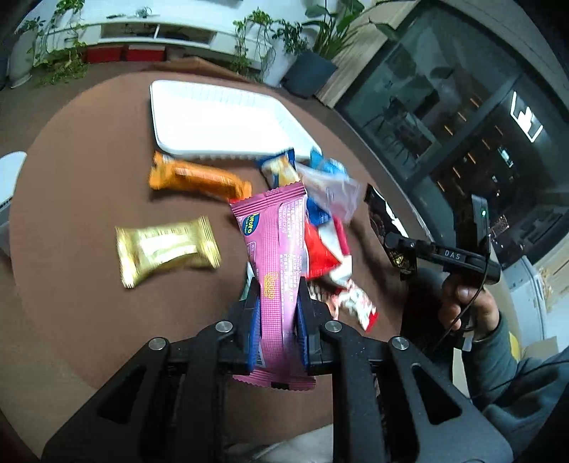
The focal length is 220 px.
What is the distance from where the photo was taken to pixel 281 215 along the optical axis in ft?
0.371

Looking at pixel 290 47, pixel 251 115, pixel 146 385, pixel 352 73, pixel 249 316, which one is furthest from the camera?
pixel 352 73

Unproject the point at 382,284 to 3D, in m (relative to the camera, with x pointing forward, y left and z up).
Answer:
(0.339, -0.179, -0.094)

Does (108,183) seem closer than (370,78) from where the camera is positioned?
Yes

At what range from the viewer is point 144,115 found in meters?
0.280

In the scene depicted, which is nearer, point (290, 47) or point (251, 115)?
point (251, 115)

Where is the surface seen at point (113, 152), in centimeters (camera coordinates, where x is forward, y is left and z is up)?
(21.9, 21.9, 10.1)

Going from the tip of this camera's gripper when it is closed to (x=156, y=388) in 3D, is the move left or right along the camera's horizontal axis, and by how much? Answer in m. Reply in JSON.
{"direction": "left", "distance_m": 0.036}

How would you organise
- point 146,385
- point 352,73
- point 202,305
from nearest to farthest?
point 146,385 → point 202,305 → point 352,73

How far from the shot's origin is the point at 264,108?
0.446m

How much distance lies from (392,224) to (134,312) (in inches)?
13.14

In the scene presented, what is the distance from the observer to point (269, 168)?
12.25 inches

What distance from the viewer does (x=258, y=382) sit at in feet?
0.282

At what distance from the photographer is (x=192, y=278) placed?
0.197 metres

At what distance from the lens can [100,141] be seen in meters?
0.214

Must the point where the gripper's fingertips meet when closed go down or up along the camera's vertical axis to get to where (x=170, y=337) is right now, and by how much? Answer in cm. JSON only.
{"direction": "down", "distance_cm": 5.8}

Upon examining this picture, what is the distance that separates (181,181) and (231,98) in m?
0.267

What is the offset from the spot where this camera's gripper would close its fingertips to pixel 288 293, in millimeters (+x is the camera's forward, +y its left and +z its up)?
(-31, -5, 5)

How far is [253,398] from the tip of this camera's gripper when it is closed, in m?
0.123

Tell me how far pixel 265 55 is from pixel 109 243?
7.217 ft

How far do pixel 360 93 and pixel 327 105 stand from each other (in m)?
0.576

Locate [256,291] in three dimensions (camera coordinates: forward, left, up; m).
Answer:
(0.102, 0.010, -0.029)

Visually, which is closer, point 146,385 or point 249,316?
point 146,385

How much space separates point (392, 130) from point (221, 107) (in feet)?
9.524

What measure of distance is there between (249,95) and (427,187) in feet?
8.799

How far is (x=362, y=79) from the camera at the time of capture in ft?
7.505

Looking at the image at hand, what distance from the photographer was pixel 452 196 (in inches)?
83.73
